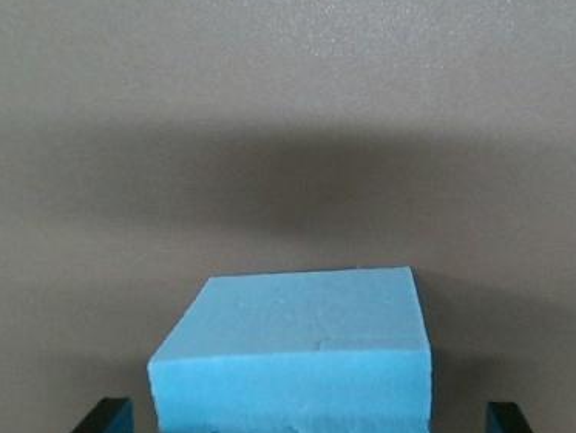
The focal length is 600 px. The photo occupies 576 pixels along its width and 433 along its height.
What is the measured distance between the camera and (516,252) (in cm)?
17.4

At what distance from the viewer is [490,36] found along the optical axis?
0.160m

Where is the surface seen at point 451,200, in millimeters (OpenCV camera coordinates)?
(48, -5, 173)

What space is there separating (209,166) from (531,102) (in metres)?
0.095

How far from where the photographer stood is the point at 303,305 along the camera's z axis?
157 mm

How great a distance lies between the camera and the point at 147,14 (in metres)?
0.169

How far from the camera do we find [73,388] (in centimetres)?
20.0

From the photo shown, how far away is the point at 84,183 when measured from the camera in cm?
18.3

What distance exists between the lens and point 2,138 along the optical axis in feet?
0.600

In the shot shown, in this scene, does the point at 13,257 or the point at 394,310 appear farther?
the point at 13,257

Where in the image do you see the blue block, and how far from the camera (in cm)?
(298, 412), 13.3 cm

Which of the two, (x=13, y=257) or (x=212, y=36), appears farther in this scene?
(x=13, y=257)

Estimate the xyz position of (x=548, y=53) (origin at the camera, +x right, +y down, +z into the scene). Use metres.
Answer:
(0.073, -0.046, 0.159)

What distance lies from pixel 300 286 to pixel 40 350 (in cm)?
8.8

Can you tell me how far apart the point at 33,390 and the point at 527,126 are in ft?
0.571

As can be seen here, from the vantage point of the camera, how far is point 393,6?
16.1 cm

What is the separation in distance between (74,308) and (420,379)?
0.377 feet
